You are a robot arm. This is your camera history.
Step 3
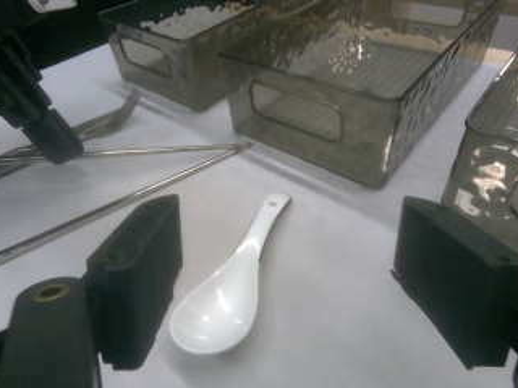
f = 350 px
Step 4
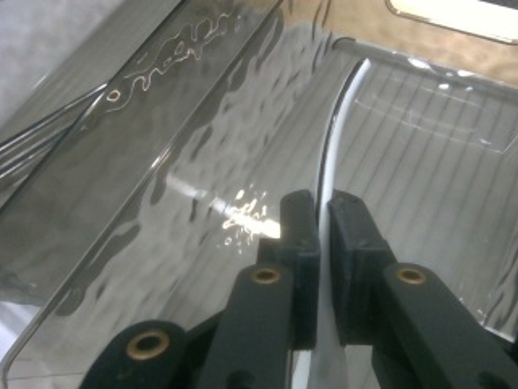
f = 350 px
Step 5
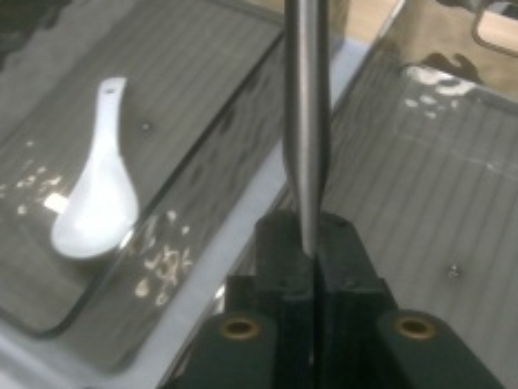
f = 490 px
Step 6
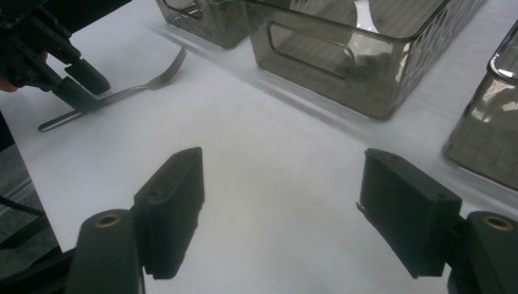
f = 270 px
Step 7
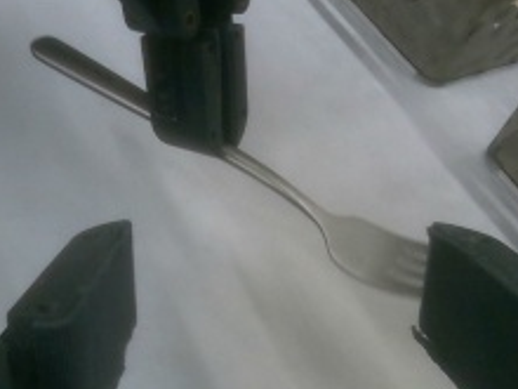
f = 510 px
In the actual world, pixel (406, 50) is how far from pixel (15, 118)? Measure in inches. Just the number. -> 8.4
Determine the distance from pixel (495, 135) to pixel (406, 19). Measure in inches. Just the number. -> 3.2
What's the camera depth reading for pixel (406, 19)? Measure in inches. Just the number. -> 11.6
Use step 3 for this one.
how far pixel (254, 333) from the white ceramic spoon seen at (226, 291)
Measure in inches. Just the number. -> 1.1
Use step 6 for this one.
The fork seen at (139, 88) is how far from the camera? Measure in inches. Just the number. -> 12.2
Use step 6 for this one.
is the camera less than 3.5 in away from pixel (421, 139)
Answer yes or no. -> No.
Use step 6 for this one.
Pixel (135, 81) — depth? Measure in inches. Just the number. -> 12.6
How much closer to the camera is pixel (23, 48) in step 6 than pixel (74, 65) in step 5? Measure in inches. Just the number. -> 3.6
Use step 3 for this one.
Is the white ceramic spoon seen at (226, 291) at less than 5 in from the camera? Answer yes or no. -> No.
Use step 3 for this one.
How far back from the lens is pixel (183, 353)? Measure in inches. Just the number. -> 7.5
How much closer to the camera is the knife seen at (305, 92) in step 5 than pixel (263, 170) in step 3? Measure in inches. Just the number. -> 7.9
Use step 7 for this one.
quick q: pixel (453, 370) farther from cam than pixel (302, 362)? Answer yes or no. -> No.
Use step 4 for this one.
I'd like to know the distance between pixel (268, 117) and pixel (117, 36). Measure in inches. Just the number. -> 6.7
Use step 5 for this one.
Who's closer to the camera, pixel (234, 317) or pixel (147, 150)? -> pixel (234, 317)
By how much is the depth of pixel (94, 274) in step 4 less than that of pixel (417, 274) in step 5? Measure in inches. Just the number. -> 3.9
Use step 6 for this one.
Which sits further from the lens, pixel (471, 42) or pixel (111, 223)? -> pixel (471, 42)
